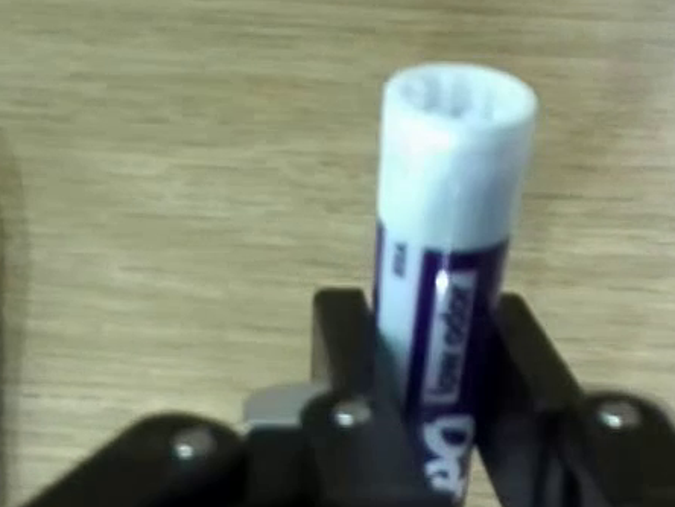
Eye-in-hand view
<question>I'd like the distance from the camera to the spot at <288, 57>. Use cm.</question>
<answer>About 19.9 centimetres.</answer>
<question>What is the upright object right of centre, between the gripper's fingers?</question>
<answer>It is a white and purple dry-erase marker.</answer>
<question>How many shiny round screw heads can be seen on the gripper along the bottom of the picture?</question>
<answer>Three screw heads.</answer>
<question>Estimate how far from the lens the marker at pixel <453, 165> is. Use cm.</question>
<answer>About 13.9 centimetres.</answer>
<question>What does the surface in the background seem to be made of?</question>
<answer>It seems to be made of light wood or a wood-look material.</answer>
<question>Distance of the spot at <469, 102> from the lens? Use cm.</question>
<answer>About 14.5 centimetres.</answer>
